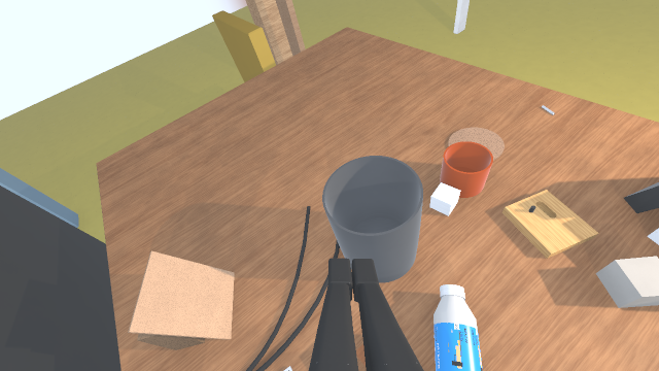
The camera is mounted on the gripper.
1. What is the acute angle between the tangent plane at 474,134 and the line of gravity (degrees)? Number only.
90
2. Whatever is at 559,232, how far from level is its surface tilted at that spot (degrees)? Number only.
0
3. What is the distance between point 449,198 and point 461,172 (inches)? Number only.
2
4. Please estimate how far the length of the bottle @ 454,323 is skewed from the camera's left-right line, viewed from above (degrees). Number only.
79
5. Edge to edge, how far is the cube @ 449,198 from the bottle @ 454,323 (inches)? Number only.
5
